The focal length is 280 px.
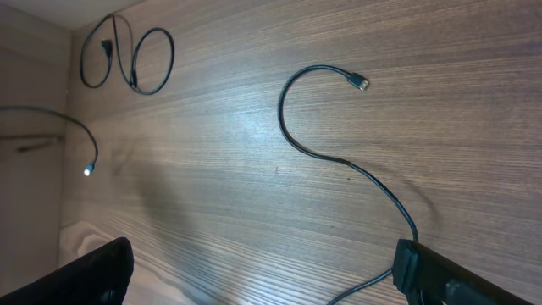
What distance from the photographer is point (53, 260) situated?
0.799 metres

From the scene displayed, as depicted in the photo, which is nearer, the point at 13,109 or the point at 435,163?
the point at 435,163

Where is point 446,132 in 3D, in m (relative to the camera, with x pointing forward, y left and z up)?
(0.326, -0.213, 0.023)

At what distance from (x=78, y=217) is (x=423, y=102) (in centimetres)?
86.4

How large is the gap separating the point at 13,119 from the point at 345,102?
2.788ft

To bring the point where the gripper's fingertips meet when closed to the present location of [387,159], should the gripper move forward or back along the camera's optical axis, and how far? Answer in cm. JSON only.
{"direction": "forward", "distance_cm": 26.3}

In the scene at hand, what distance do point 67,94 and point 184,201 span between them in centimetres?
58.7

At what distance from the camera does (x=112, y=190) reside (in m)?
0.676

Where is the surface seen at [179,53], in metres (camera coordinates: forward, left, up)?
(0.573, 0.185, 0.205)

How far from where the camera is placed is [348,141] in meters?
0.385

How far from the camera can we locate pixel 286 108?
438mm

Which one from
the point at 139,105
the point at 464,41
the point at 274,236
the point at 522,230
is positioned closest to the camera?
the point at 522,230

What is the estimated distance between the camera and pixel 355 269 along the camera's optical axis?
37.2cm

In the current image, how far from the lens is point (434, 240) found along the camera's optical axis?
0.327m

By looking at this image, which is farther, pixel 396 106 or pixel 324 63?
pixel 324 63

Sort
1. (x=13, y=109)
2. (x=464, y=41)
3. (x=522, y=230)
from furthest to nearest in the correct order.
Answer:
1. (x=13, y=109)
2. (x=464, y=41)
3. (x=522, y=230)

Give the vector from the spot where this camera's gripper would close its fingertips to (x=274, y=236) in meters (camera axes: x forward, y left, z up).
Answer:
(0.343, -0.011, -0.101)

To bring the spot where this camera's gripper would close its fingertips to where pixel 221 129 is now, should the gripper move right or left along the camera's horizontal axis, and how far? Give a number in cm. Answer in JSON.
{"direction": "left", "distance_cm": 8.5}

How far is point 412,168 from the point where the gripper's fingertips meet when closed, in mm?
307

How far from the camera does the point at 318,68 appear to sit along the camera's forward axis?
1.357 ft

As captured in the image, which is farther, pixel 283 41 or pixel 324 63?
pixel 283 41

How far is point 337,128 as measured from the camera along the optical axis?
394 mm

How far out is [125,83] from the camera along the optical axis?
66.8 cm

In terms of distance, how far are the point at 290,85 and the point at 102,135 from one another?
544 mm

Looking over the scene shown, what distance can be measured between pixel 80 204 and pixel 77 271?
842 millimetres

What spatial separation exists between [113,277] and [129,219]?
630 millimetres

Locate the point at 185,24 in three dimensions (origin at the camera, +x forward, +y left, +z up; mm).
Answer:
(568, 173, 263)
